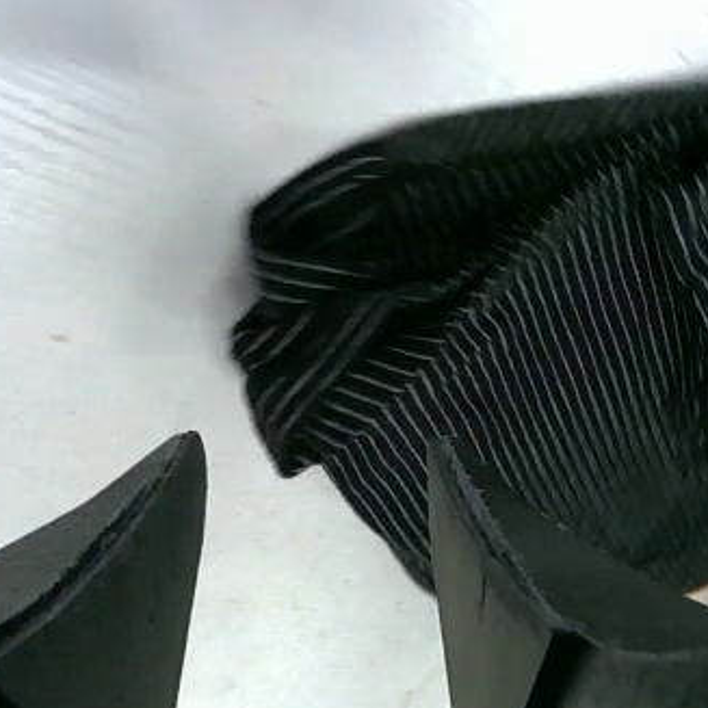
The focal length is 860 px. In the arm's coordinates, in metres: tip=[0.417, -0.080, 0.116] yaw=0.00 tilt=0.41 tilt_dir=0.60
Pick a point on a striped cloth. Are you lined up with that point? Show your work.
Striped cloth: pixel (514, 282)
Going straight down, the gripper lands at: (205, 192)
Offset right in the image ≈ 0.091 m
Offset up in the image ≈ -0.042 m
Image right, in the arm's axes = (cos(yaw), sin(yaw)) = (cos(0.00), sin(0.00)) = (1.000, 0.000)
Image up, in the arm's axes = (-sin(yaw), cos(yaw)) = (0.000, 1.000)
Move = offset right × image right + offset up × image up = 0.091 × (1.000, 0.000) + (-0.042) × (0.000, 1.000) = (0.091, -0.042) m
New position = tip + move = (0.417, -0.080) + (0.091, -0.042) = (0.508, -0.122) m
Length of the move = √(0.091² + (-0.042)²) = 0.100 m
Lined up (within 0.02 m)? 0.100 ≥ 0.02, so no
